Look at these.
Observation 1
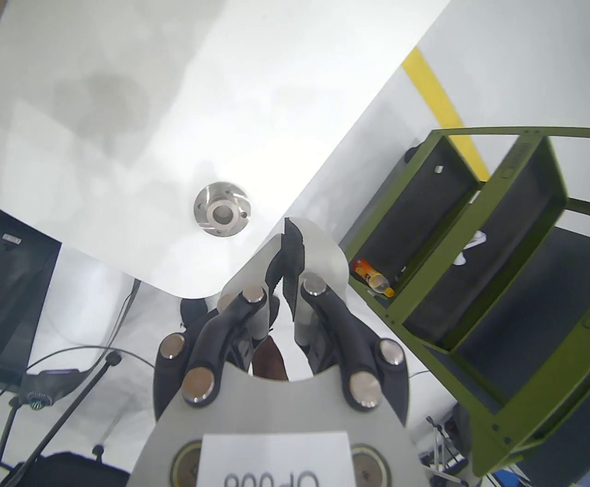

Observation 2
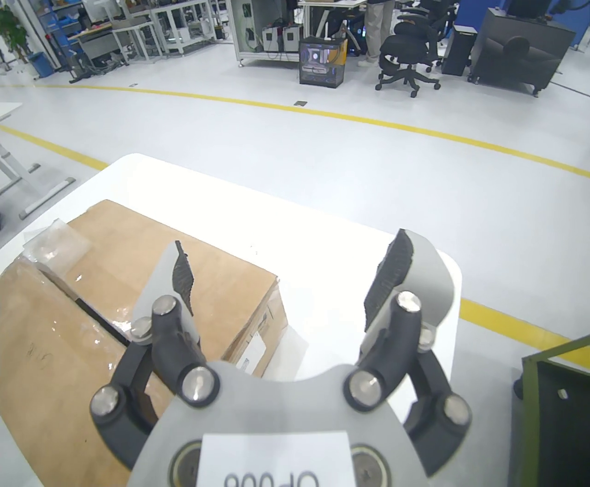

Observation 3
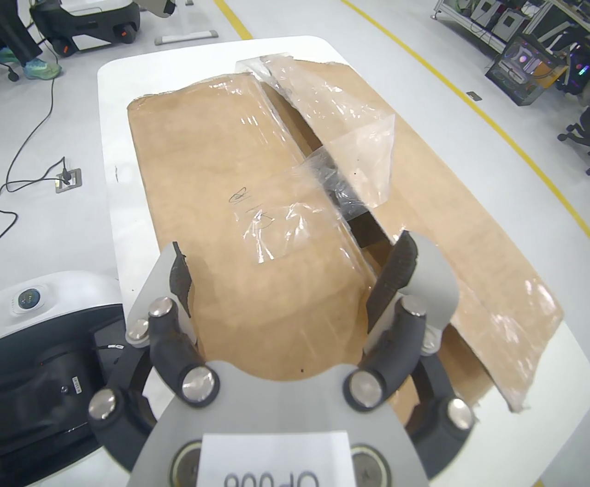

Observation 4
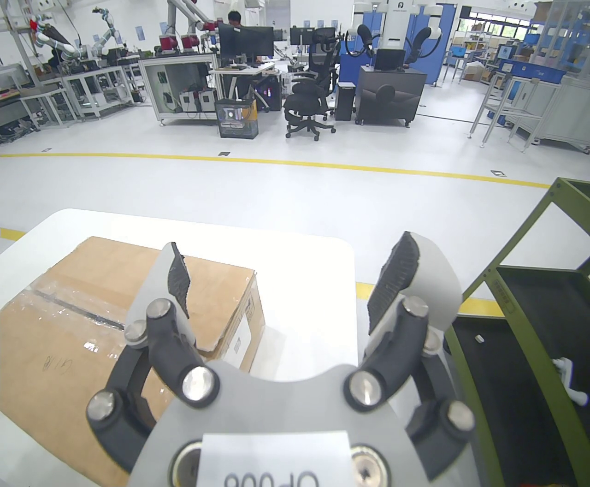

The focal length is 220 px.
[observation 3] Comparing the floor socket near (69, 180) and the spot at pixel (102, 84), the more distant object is the floor socket near (69, 180).
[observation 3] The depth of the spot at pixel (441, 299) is 7.8 centimeters.
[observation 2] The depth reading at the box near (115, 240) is 27.8 centimeters.
